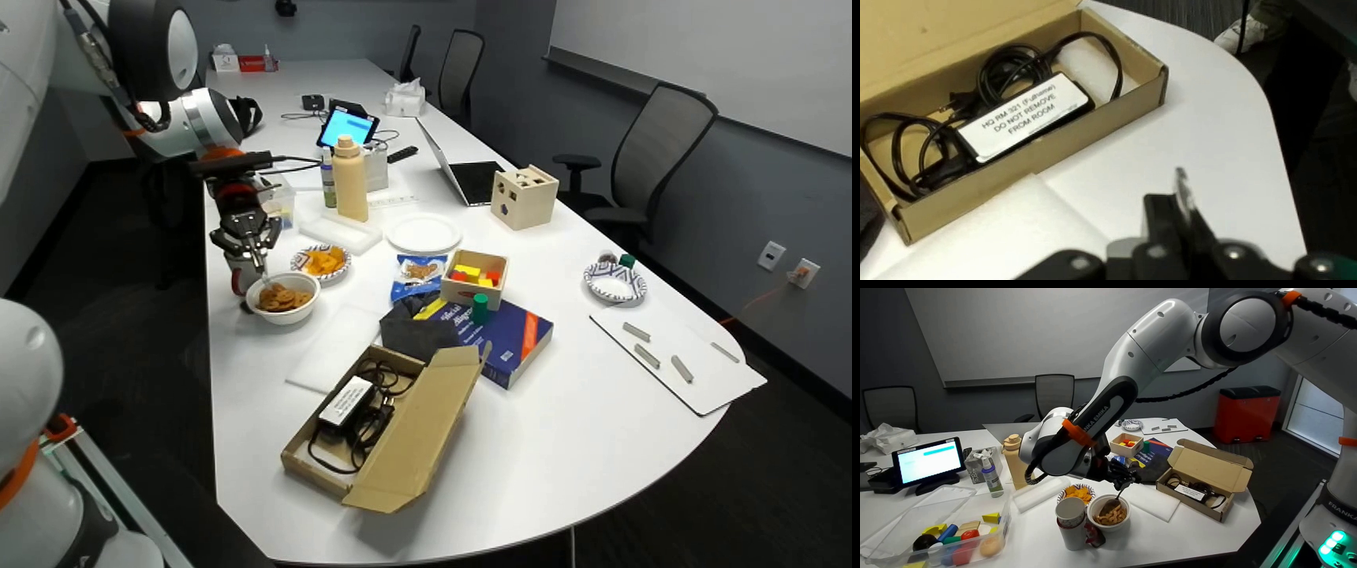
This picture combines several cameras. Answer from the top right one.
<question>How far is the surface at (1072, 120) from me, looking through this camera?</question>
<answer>Its depth is about 45 centimetres.</answer>
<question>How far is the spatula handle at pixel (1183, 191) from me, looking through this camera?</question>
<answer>Its depth is about 17 centimetres.</answer>
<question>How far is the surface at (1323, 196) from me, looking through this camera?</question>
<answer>Its depth is about 144 centimetres.</answer>
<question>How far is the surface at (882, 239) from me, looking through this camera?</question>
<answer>Its depth is about 39 centimetres.</answer>
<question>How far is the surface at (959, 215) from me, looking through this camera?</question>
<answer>Its depth is about 40 centimetres.</answer>
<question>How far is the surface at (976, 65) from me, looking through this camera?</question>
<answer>Its depth is about 49 centimetres.</answer>
